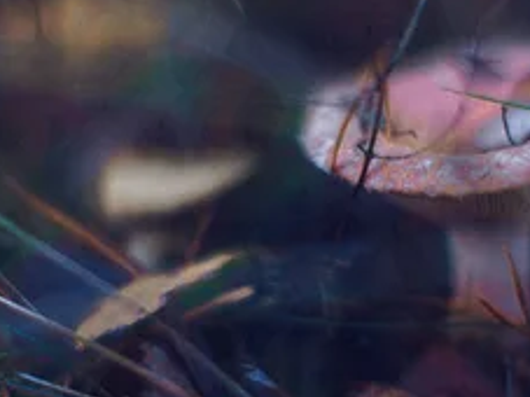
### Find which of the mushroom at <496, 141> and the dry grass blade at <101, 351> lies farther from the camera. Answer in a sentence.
In terms of distance to the camera, between the mushroom at <496, 141> and the dry grass blade at <101, 351> the larger belongs to the mushroom.

